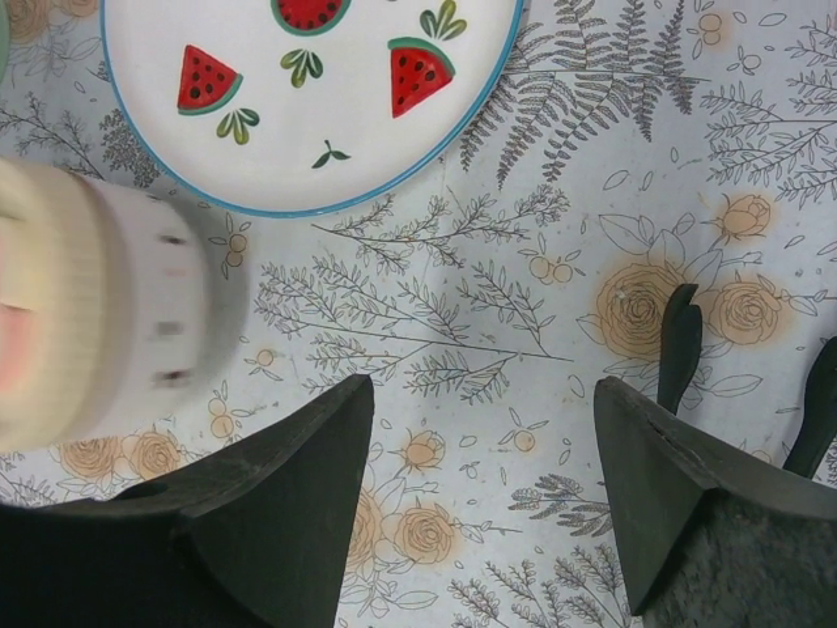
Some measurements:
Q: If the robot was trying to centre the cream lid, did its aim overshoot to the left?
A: no
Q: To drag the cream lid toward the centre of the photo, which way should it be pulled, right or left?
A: right
